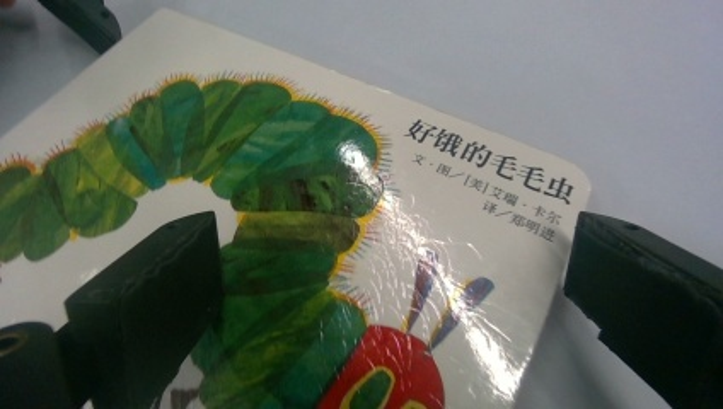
Q: Where in the image can you see the book?
A: (282, 212)
